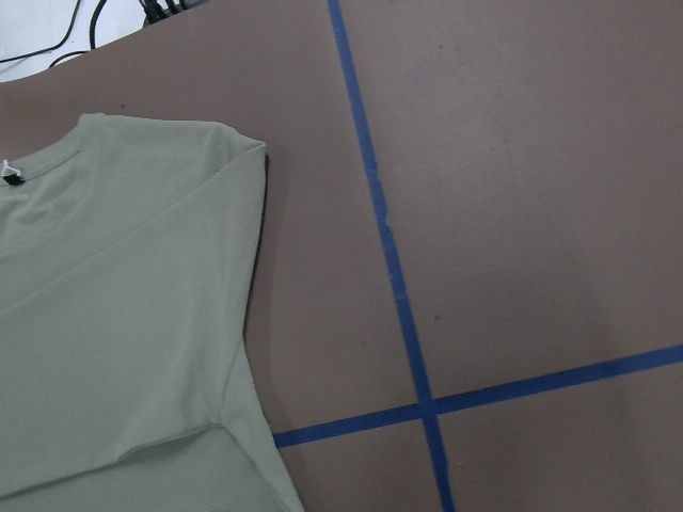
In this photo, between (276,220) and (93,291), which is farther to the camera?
(93,291)

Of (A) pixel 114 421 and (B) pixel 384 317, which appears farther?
(A) pixel 114 421

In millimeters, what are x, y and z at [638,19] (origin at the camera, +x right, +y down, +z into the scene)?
(216, -172, 359)

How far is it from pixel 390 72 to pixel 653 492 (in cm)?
34.1

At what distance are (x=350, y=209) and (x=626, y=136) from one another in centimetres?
20.0

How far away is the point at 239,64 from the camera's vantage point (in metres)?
0.44

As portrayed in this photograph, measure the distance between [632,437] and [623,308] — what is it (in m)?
0.08

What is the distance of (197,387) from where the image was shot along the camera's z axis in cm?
36.0

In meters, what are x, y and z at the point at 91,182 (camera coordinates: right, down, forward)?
(-0.231, -0.066, 0.452)

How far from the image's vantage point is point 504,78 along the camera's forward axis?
0.37 meters

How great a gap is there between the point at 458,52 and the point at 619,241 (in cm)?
18.8

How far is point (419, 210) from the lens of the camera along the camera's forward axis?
36.6 centimetres

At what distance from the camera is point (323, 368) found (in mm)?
353

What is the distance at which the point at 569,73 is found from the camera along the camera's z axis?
1.189 ft

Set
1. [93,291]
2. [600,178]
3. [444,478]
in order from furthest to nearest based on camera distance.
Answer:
[93,291], [600,178], [444,478]

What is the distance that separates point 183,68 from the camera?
45.8 centimetres

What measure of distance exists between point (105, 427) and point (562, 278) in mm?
354

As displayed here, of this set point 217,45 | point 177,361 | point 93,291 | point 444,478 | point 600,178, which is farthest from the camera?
point 217,45

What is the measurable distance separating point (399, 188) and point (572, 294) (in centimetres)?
14.2

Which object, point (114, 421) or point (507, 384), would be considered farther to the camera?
point (114, 421)

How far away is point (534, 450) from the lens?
30.8 centimetres

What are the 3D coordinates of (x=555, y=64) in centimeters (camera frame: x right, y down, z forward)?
(15.8, -14.1, 36.7)

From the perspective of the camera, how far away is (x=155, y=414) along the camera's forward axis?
369mm
